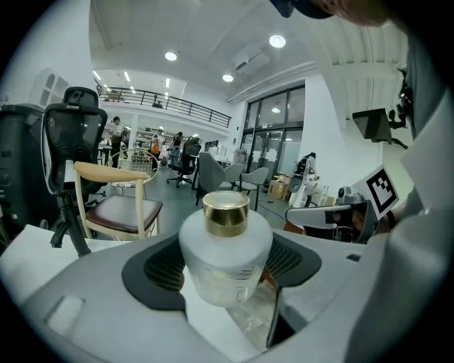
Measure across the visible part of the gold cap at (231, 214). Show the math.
Real size ≈ 2.5 cm
Endpoints: (204, 214), (248, 214)
Size in pixels = 248 - 204 = 44 px
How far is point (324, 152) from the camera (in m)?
2.363
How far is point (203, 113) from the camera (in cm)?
528.5
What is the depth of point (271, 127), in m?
4.227
